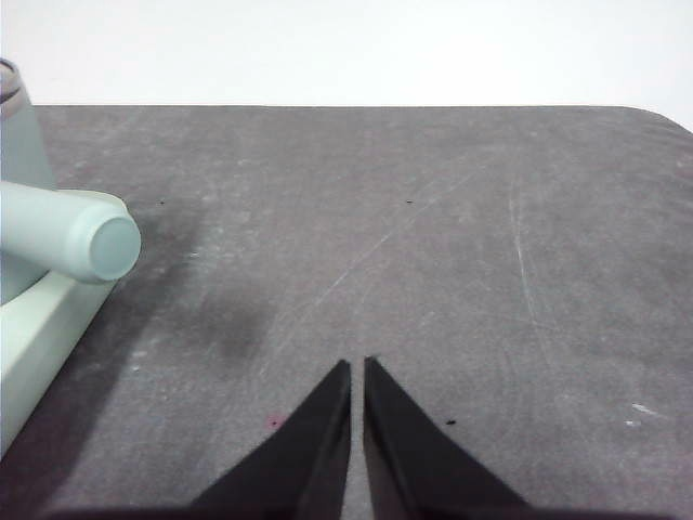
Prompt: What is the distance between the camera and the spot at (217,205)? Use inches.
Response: 17.3 in

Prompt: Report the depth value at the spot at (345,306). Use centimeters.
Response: 32.7 cm

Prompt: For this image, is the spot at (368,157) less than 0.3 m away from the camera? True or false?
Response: false

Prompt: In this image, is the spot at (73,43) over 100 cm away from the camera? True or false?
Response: false

